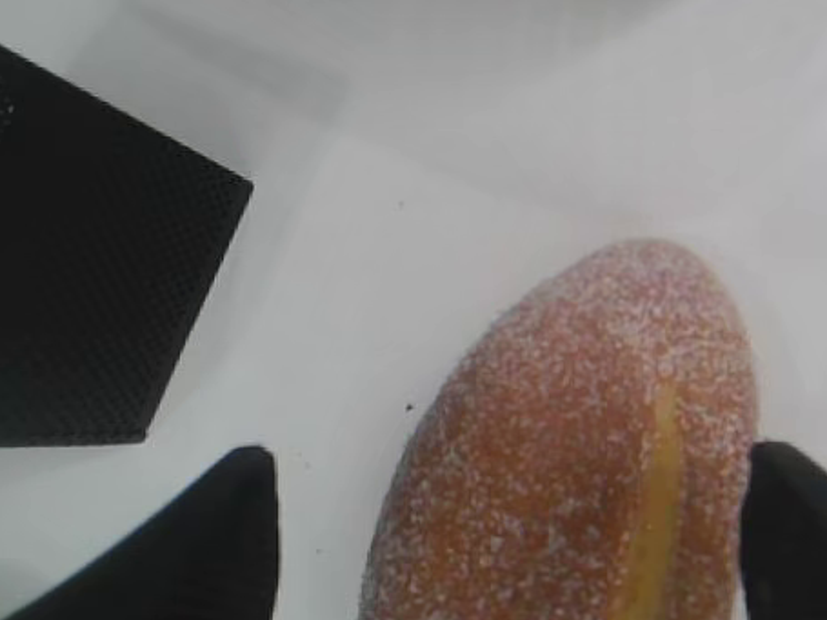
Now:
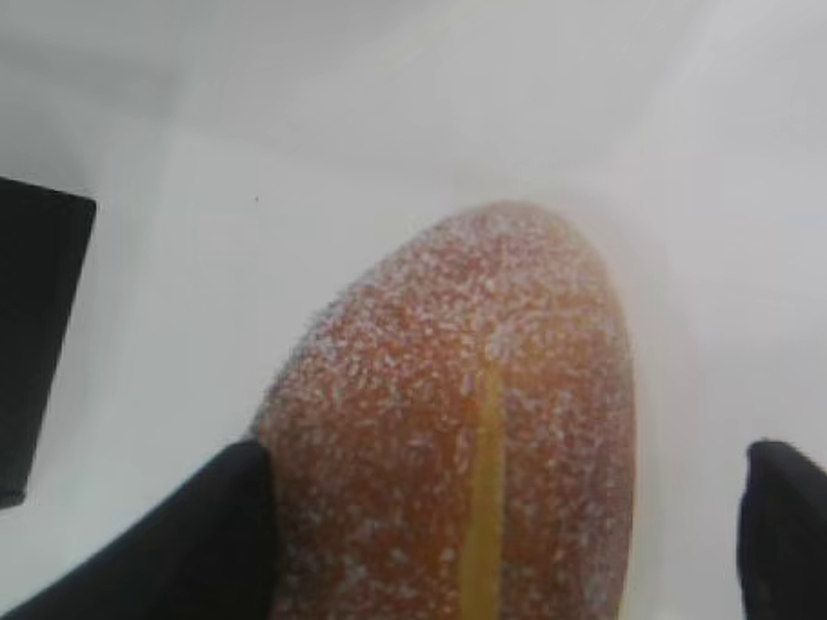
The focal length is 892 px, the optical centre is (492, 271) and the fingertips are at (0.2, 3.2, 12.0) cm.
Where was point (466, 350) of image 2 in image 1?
[646, 364]
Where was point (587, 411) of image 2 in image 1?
[747, 432]
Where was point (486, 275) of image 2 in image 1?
[653, 302]
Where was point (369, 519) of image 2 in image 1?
[572, 497]
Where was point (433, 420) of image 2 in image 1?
[626, 422]
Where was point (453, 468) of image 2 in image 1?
[638, 464]
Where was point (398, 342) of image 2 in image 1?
[595, 350]
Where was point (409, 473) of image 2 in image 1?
[607, 463]
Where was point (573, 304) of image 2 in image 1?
[729, 339]
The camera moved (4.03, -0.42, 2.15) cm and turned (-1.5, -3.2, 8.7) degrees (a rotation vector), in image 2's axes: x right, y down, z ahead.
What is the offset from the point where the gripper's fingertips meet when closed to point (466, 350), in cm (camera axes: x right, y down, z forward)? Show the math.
Match in image 1: (646, 364)
Lens distortion: small
Without the rotation = (646, 364) rotated by (1.5, 3.2, -8.7) degrees = (708, 313)
Shift in x = 708 − 466 = 242 px
Pixels from centre = 708 − 492 = 216 px
Depth = (focal length × move right − pixels from centre × move ahead) / shift = (892 × 4.03 − 216 × 2.15) / 242 = (3594.76 − 464.4) / 242 = 3130.36 / 242 = 12.9 cm
Right of the camera = (x − centre x) × depth / focal length = (466 − 492) × 12.9 / 892 = -0.4 cm
Down from the camera = (y − centre y) × depth / focal length = (350 − 271) × 12.9 / 892 = 1.1 cm
Offset = (right, down, depth) − fingertips = (-0.4, 1.1, 12.9) − (0.2, 3.2, 12.0) = (-0.6, -2.1, 0.9) cm
Would the fingertips close on that exact spot? no
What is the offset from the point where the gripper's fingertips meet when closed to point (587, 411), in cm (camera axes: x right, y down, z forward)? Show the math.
Match in image 1: (747, 432)
Lens distortion: small
Without the rotation = (747, 432) rotated by (1.5, 3.2, -8.7) degrees = (821, 366)
Shift in x = 821 − 587 = 234 px
Pixels from centre = 821 − 492 = 329 px
Depth = (focal length × move right − pixels from centre × move ahead) / shift = (892 × 4.03 − 329 × 2.15) / 234 = (3594.76 − 707.35) / 234 = 2887.41 / 234 = 12.3 cm
Right of the camera = (x − centre x) × depth / focal length = (587 − 492) × 12.3 / 892 = 1.3 cm
Down from the camera = (y − centre y) × depth / focal length = (411 − 271) × 12.3 / 892 = 1.9 cm
Offset = (right, down, depth) − fingertips = (1.3, 1.9, 12.3) − (0.2, 3.2, 12.0) = (1.1, -1.3, 0.3) cm
Would the fingertips close on that exact spot? maybe
